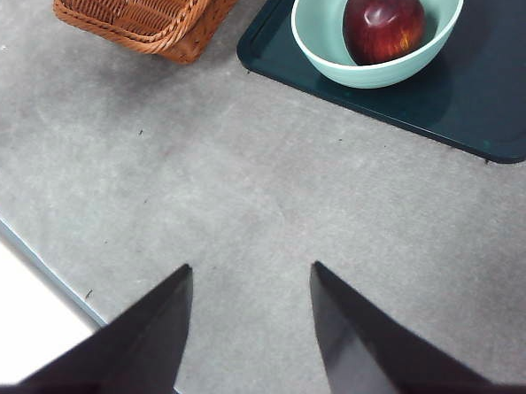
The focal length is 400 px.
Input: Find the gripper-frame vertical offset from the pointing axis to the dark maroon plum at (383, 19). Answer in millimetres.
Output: 76 mm up.
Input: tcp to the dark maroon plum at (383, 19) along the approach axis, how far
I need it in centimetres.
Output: About 20.3 cm.
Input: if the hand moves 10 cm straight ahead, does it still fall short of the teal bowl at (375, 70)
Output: Yes.
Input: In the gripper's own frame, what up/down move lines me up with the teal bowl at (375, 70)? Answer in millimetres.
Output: 44 mm up.
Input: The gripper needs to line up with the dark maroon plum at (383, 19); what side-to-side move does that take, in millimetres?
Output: 95 mm to the right.
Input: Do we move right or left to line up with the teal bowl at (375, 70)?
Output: Right.
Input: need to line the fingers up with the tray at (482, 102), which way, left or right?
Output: Right.
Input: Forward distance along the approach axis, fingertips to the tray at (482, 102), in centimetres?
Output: About 19.1 cm.
